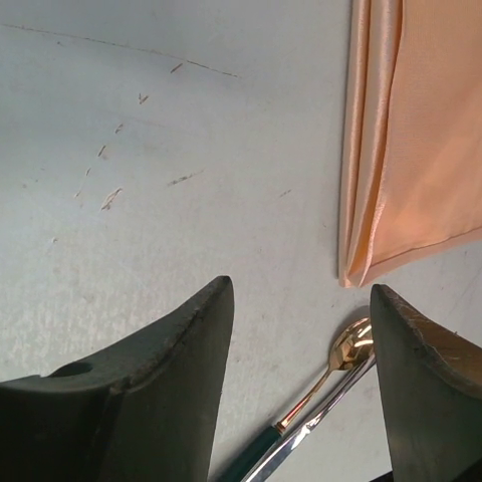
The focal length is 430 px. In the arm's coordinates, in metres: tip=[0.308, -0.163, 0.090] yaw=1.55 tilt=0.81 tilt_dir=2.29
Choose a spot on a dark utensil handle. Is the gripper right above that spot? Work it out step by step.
Dark utensil handle: at (266, 439)
Going straight down, the gripper lands at: (199, 231)
Offset right in the picture ≈ 0.031 m
Offset up in the picture ≈ -0.152 m
Picture right, in the arm's axes = (cos(yaw), sin(yaw)) = (cos(1.55), sin(1.55)) = (0.021, 1.000)
Picture up, in the arm's axes = (-sin(yaw), cos(yaw)) = (-1.000, 0.021)
Move = offset right × picture right + offset up × picture up = 0.031 × (0.021, 1.000) + (-0.152) × (-1.000, 0.021) = (0.153, 0.028) m
New position = tip + move = (0.308, -0.163) + (0.153, 0.028) = (0.461, -0.135) m
Length of the move = √(0.153² + 0.028²) = 0.156 m
Lined up (within 0.02 m)? 0.156 ≥ 0.02, so no
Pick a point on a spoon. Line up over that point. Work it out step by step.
Spoon: at (351, 348)
Going straight down, the gripper lands at: (199, 231)
Offset right in the picture ≈ 0.100 m
Offset up in the picture ≈ -0.109 m
Picture right, in the arm's axes = (cos(yaw), sin(yaw)) = (cos(1.55), sin(1.55)) = (0.021, 1.000)
Picture up, in the arm's axes = (-sin(yaw), cos(yaw)) = (-1.000, 0.021)
Move = offset right × picture right + offset up × picture up = 0.100 × (0.021, 1.000) + (-0.109) × (-1.000, 0.021) = (0.111, 0.098) m
New position = tip + move = (0.308, -0.163) + (0.111, 0.098) = (0.419, -0.065) m
Length of the move = √(0.111² + 0.098²) = 0.148 m
Already lined up (within 0.02 m)? 0.148 ≥ 0.02, so no
